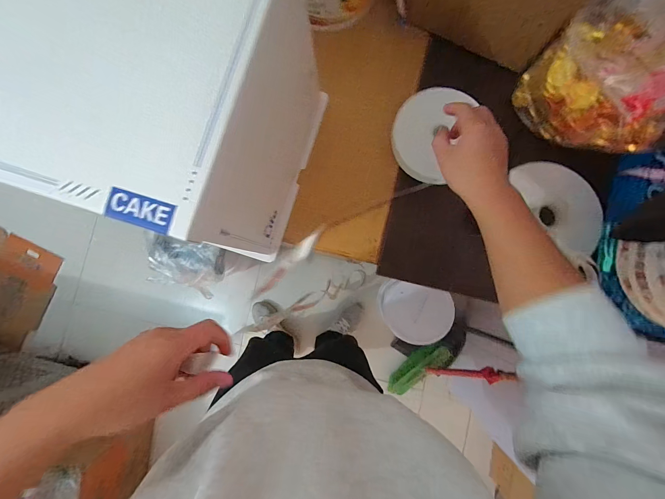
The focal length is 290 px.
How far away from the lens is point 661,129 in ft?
1.076

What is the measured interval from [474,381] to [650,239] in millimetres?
1030

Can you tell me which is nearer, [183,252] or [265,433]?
[265,433]

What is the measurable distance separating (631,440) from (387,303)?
0.760 metres

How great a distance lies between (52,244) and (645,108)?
2713 mm

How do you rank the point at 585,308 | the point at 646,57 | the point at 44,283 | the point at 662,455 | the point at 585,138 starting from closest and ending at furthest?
the point at 662,455, the point at 585,308, the point at 646,57, the point at 585,138, the point at 44,283

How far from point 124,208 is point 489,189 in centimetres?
34.6

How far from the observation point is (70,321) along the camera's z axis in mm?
1343

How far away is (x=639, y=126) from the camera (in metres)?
0.336

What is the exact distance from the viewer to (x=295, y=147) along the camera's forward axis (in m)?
0.438

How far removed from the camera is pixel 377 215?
46.1cm

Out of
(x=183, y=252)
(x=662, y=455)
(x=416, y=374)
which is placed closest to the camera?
(x=662, y=455)

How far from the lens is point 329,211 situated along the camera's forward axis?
471 mm

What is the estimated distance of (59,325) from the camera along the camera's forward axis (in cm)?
132.7

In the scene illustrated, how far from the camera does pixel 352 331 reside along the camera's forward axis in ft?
4.135

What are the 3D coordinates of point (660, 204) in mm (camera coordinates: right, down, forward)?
(378, -51, 336)

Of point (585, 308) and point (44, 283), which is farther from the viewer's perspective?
point (44, 283)

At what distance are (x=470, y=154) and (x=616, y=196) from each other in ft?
0.908

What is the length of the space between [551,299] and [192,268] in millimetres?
853

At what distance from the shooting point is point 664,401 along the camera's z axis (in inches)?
7.25

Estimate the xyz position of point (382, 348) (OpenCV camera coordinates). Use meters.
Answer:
(0.214, 0.426, 1.251)

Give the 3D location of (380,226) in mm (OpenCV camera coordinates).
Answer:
(75, -37, 460)

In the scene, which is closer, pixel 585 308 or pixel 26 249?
pixel 585 308
